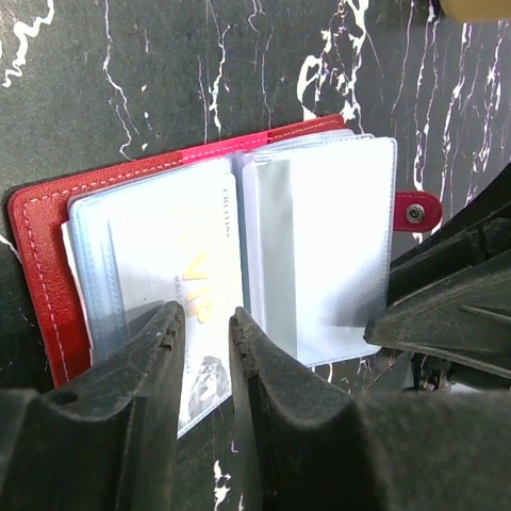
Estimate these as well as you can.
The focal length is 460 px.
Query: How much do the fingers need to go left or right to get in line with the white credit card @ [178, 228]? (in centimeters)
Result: 0.8 cm to the left
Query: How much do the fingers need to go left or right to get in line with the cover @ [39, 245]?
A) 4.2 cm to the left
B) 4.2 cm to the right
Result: A) 4.2 cm to the left
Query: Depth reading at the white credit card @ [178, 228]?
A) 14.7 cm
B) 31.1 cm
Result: A) 14.7 cm
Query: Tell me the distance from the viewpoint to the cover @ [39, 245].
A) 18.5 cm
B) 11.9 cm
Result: B) 11.9 cm
